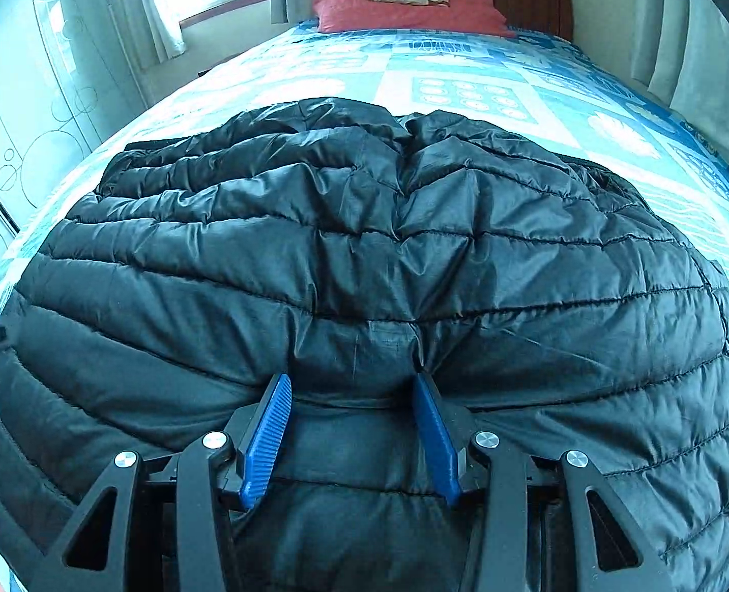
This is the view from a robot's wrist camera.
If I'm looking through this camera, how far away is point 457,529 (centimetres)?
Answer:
About 8.7 cm
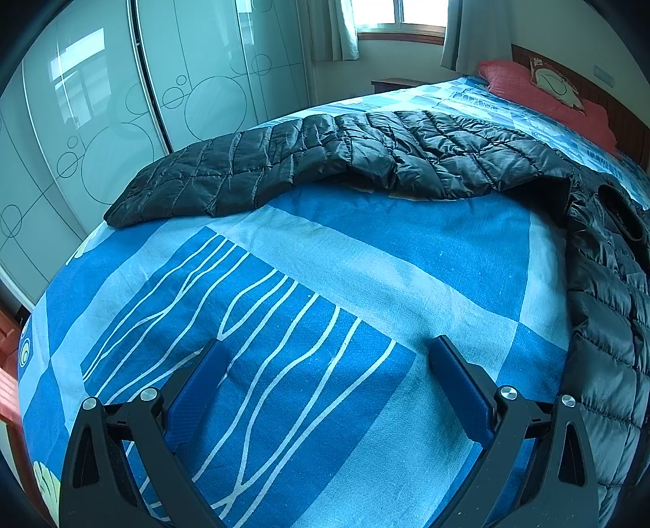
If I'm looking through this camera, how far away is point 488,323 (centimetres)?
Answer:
About 9.7 cm
